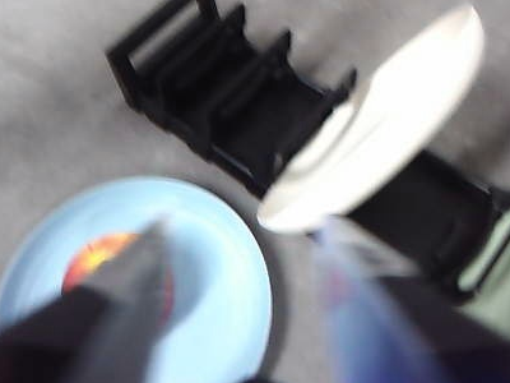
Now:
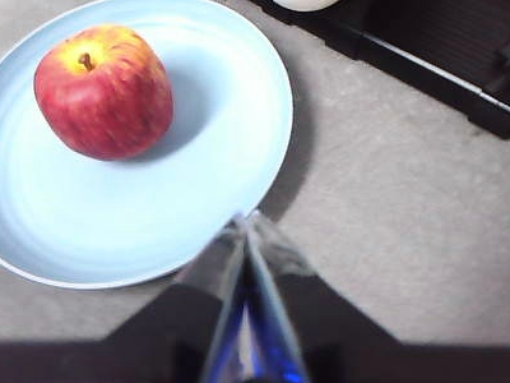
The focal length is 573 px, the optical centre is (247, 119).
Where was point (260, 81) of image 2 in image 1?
[245, 266]
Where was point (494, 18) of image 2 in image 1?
[433, 214]
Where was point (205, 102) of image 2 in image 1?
[199, 282]
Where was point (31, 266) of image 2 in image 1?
out of view
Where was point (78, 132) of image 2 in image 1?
hidden
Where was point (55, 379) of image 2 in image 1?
on the gripper
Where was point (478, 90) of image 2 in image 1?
hidden
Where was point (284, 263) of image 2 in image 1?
on the gripper
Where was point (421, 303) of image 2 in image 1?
out of view
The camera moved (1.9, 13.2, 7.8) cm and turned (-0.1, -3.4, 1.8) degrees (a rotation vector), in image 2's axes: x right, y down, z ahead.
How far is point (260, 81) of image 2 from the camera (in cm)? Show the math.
Match in image 1: (245, 266)
Lens distortion: small
Without the rotation = (245, 266) rotated by (0.1, 3.4, -1.8) degrees = (284, 265)
Parallax in y = 265 - 81 = 184 px
Pixels from centre = 265 - 119 = 146 px
Depth = (focal length × move down - pixels from centre × move ahead) / parallax = (573 × 13.2 - 146 × 7.8) / 184 = (7563.6 - 1138.8) / 184 = 6424.8 / 184 = 34.9 cm
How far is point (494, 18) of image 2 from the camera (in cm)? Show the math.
Match in image 1: (433, 214)
Lens distortion: small
Without the rotation = (433, 214) rotated by (0.1, 3.4, -1.8) degrees = (474, 208)
Parallax in y = 208 - 18 = 190 px
Pixels from centre = 208 - 119 = 89 px
Depth = (focal length × move down - pixels from centre × move ahead) / parallax = (573 × 13.2 - 89 × 7.8) / 190 = (7563.6 - 694.2) / 190 = 6869.4 / 190 = 36.2 cm
